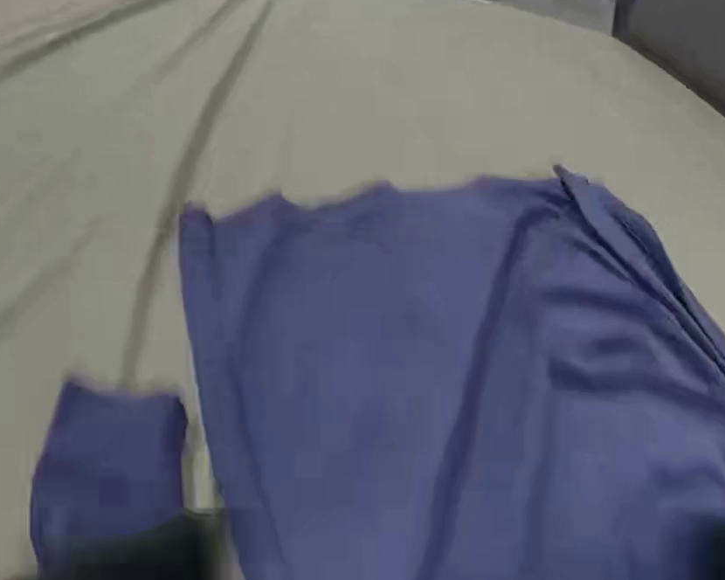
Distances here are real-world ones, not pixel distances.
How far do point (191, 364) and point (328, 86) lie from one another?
0.41 metres

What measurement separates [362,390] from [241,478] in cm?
8.7

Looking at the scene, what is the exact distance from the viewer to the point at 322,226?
38.4 centimetres

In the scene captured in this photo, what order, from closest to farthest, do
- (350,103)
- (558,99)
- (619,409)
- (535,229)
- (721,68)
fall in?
(619,409)
(535,229)
(350,103)
(558,99)
(721,68)

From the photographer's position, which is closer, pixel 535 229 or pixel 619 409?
pixel 619 409

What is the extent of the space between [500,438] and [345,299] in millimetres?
137

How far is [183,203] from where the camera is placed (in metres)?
0.39

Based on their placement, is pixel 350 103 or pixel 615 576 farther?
pixel 350 103

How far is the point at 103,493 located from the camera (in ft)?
0.73

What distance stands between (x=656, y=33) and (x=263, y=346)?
1458mm

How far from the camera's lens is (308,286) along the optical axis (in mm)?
340

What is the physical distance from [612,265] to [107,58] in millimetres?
632

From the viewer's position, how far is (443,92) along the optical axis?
0.63 m

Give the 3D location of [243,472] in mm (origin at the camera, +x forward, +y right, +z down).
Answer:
(250, -65, 95)

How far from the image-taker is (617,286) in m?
0.38

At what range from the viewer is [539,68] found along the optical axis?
804 millimetres

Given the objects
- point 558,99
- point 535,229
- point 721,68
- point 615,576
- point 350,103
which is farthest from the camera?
point 721,68

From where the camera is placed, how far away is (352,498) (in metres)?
0.25

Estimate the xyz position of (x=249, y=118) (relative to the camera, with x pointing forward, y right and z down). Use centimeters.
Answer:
(49.2, -12.1, -17.5)

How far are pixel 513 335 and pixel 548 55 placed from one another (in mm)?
802

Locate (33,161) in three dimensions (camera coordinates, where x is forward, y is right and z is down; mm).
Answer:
(396, -310, -115)

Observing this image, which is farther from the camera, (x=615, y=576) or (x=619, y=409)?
(x=619, y=409)

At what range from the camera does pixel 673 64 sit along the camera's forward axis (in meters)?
1.11
